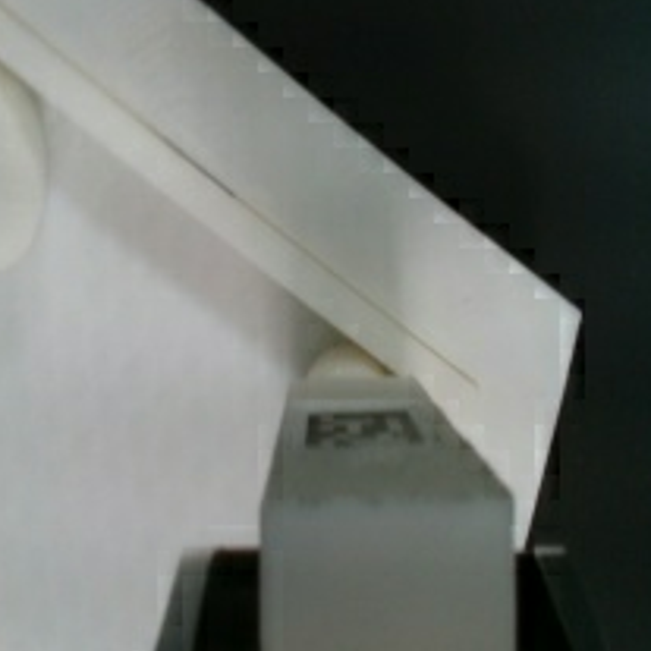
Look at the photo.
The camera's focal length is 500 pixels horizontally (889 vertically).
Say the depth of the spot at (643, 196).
About 5.9 in.
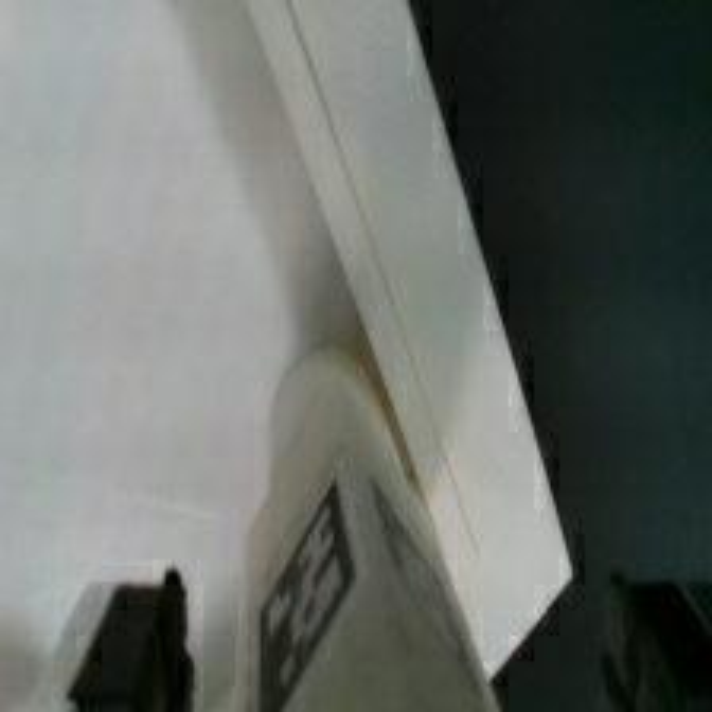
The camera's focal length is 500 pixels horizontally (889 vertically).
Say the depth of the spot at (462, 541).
About 4.8 in.
